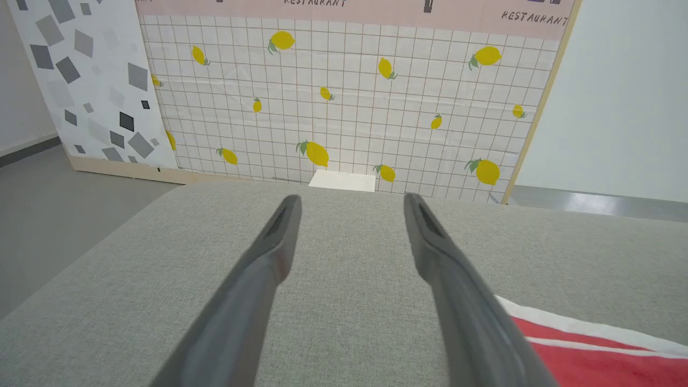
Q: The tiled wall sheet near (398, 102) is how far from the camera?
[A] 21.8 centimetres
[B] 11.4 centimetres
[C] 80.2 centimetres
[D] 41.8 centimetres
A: [C] 80.2 centimetres
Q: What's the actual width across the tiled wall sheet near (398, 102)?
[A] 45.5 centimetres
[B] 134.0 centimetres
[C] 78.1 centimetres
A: [A] 45.5 centimetres
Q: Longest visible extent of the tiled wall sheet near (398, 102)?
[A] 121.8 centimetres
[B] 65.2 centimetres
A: [A] 121.8 centimetres
